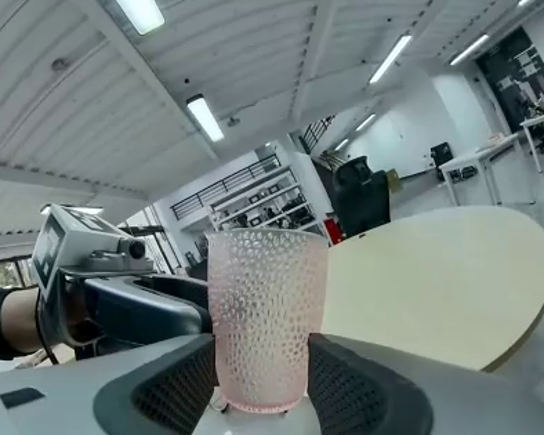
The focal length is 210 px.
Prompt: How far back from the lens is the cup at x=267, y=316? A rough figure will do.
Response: 9 centimeters.

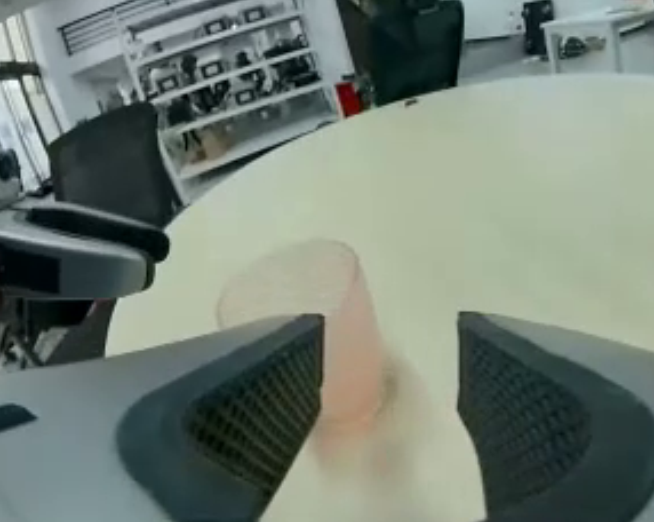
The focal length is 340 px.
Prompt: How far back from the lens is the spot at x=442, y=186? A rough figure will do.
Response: 45 centimeters.

